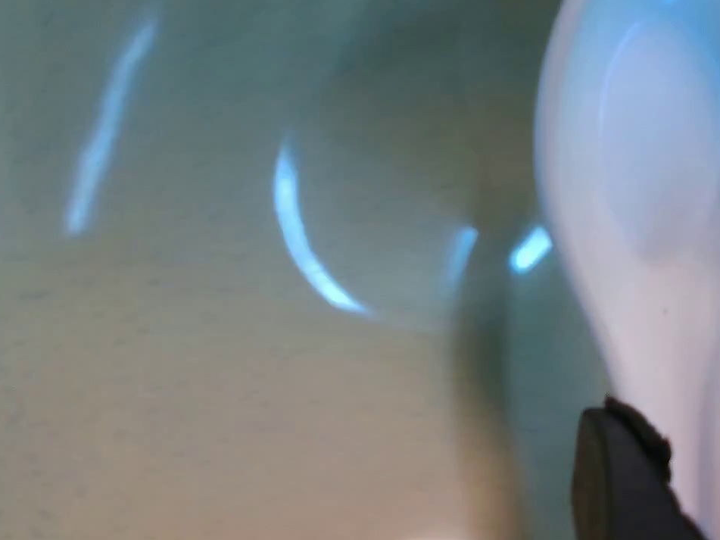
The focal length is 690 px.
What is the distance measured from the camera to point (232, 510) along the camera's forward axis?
0.162 meters

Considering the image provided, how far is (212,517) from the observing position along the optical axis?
0.528ft

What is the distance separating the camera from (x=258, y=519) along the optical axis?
164mm

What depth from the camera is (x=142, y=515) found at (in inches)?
6.22
